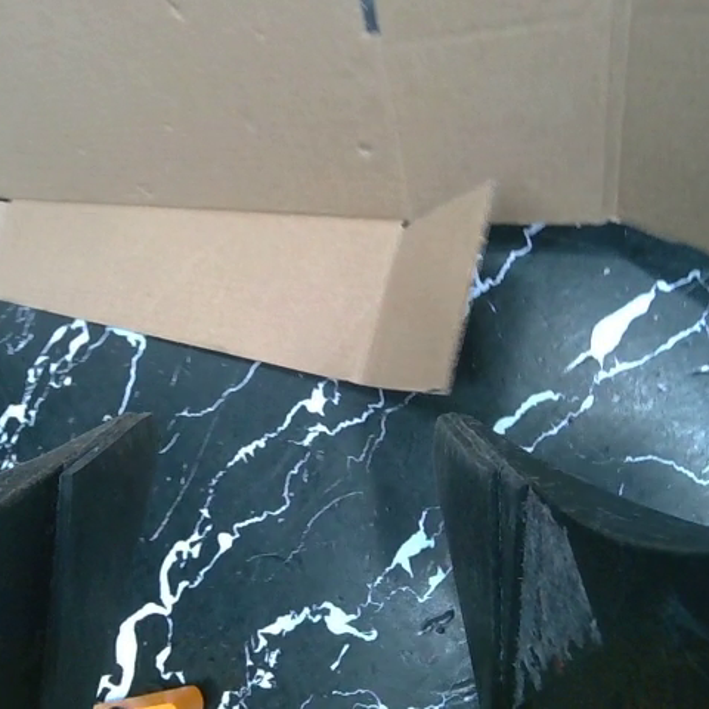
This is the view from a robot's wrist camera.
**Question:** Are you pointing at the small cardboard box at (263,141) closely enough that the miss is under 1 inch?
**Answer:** yes

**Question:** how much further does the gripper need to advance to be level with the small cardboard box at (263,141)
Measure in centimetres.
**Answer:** 12.5

